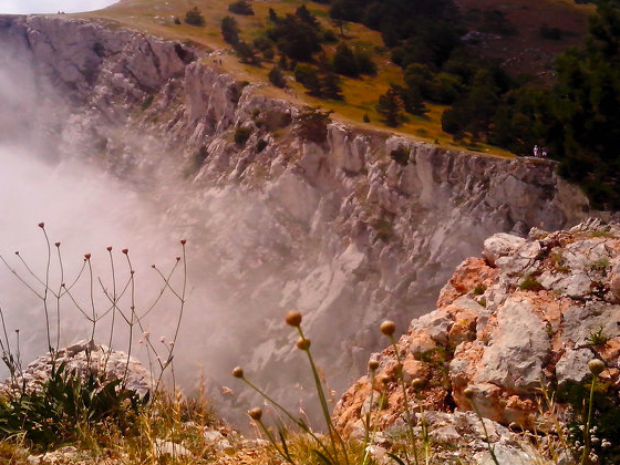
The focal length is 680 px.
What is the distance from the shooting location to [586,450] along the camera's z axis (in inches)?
84.6

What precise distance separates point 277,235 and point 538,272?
22840 millimetres

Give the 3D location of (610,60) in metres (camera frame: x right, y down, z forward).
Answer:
(6.07, -3.53, 14.11)

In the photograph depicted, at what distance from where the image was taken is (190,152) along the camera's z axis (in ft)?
120

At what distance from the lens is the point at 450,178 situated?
81.9 feet

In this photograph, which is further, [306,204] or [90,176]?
[90,176]

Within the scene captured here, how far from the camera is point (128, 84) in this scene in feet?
139

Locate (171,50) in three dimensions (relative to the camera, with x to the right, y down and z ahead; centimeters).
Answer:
(-854, -1120, 4044)

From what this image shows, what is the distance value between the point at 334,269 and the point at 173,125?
52.1 ft

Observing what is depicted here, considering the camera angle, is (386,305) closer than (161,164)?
Yes

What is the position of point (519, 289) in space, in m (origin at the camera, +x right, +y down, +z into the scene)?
(2.40, 0.63, 8.18)

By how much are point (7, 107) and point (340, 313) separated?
32306 mm

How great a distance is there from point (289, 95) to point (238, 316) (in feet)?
37.4

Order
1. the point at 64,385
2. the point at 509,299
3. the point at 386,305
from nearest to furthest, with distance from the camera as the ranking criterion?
the point at 64,385 < the point at 509,299 < the point at 386,305

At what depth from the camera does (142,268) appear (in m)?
33.0

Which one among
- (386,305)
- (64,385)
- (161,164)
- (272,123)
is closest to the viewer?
(64,385)

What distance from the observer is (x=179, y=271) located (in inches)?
1251

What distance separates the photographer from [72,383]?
5236 mm

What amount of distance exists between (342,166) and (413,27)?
2524 cm

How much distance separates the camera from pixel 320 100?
3384 cm

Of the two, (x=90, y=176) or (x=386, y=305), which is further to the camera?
(x=90, y=176)

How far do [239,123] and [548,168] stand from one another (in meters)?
16.5

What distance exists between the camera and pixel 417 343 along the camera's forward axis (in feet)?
27.6
